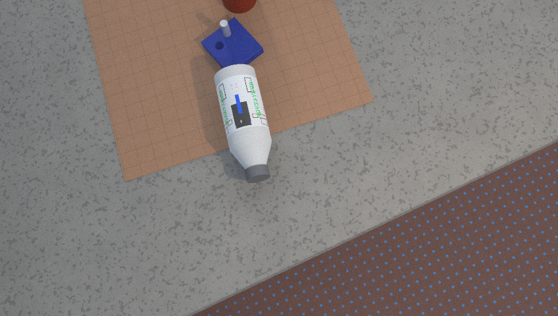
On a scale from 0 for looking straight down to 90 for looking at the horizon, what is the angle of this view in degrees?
18
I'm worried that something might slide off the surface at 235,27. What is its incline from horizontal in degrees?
0
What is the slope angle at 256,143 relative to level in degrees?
34
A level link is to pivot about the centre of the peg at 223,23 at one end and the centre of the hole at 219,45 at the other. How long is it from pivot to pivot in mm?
20
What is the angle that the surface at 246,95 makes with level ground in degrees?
22
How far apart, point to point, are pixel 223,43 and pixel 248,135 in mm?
160
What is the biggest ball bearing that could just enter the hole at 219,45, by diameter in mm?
12
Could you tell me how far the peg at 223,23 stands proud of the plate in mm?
27
